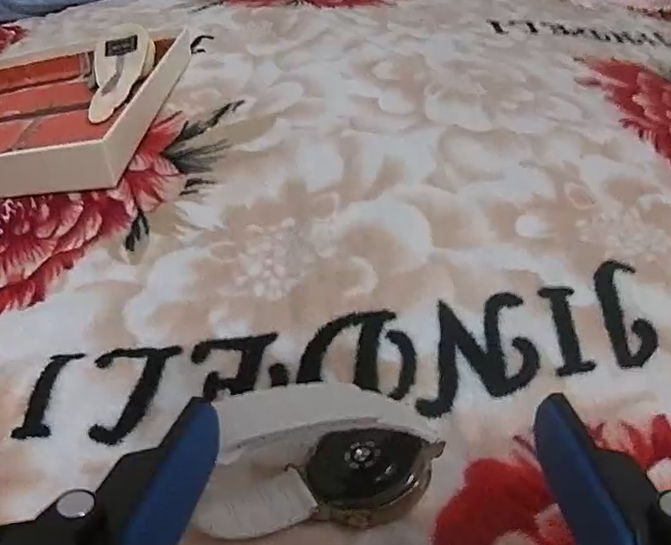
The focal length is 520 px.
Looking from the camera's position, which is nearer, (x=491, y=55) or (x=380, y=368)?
(x=380, y=368)

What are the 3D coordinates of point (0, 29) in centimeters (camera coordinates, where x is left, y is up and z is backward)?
(59.2, 41.3, -69.1)

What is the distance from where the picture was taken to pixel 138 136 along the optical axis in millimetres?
344

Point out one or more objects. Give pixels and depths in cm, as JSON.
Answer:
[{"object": "white-strapped watch", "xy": [321, 467], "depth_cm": 16.4}]

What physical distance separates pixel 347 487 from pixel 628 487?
0.098 meters

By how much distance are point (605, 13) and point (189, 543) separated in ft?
2.638

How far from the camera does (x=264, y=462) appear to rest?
6.55 inches

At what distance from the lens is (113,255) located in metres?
0.266

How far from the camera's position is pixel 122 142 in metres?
0.315

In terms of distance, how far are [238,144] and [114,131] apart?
86 millimetres

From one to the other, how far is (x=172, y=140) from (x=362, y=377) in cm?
24.9

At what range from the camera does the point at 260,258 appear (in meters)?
0.256

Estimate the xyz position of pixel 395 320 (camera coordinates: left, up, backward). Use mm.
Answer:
(-25, -20, -217)

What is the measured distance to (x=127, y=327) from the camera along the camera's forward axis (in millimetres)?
225

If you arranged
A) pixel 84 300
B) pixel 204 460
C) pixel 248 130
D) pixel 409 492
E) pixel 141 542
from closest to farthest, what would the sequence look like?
1. pixel 141 542
2. pixel 204 460
3. pixel 409 492
4. pixel 84 300
5. pixel 248 130

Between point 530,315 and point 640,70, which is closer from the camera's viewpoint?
point 530,315

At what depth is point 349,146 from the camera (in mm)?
327

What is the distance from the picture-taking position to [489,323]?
0.214 meters
